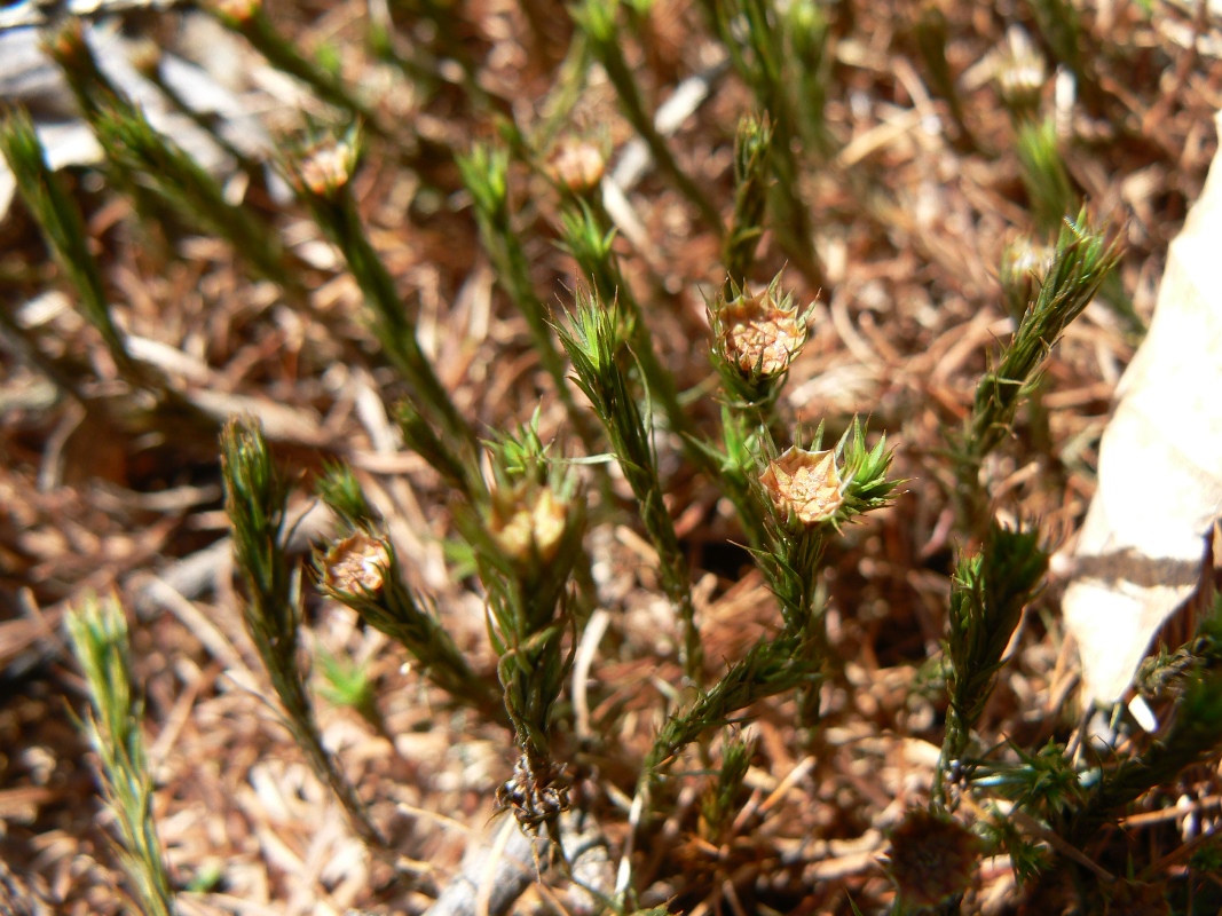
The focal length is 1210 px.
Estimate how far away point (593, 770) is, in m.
0.081
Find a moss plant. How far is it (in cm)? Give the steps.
Location: (276, 602)
Edge pixels: (229, 423), (376, 847)
Span in the image = sqrt((376 - 229)^2 + (847 - 423)^2) = 449 px
Real span ≈ 2.8 cm
Distance from the camera = focal length * real span / span in the image = 1210 * 2.8 / 449 = 7.5 cm
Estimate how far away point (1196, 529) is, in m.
0.073
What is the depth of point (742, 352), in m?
0.067
